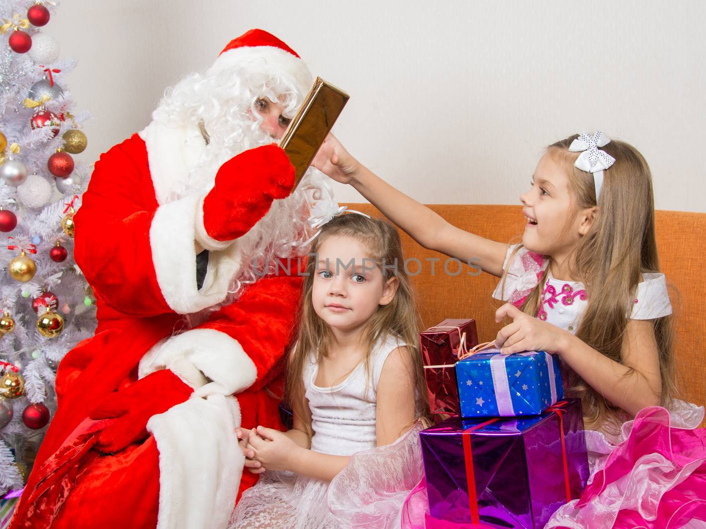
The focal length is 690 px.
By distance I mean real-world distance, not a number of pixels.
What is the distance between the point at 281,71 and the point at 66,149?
961 millimetres

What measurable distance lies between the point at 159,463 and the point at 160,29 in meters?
2.32

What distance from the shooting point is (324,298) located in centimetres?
158

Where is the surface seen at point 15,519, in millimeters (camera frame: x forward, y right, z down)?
(1335, -644, 487)

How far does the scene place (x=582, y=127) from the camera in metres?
2.28

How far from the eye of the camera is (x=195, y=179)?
5.55 feet

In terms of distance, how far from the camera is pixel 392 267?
1658 millimetres

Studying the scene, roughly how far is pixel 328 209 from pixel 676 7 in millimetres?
1262

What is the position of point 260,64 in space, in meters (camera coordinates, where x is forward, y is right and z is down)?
(1.79, -0.24, -0.51)

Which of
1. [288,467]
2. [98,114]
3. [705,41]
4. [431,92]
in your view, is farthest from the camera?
[98,114]

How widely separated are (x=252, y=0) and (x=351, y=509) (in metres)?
2.20

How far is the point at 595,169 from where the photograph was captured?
1.48 m

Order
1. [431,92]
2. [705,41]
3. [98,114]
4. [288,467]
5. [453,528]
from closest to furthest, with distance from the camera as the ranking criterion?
[453,528] → [288,467] → [705,41] → [431,92] → [98,114]

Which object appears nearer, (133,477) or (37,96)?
(133,477)

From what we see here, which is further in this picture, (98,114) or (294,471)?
(98,114)

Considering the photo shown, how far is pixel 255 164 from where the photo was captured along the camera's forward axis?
144 centimetres

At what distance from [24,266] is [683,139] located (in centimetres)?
211

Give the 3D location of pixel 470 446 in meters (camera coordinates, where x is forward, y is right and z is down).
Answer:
(1.17, 0.20, 0.31)

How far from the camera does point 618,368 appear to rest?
1406mm

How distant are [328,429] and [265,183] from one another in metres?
0.60

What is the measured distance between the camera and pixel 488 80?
7.91 feet

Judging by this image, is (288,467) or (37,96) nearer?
(288,467)

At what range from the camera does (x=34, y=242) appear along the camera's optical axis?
230 cm
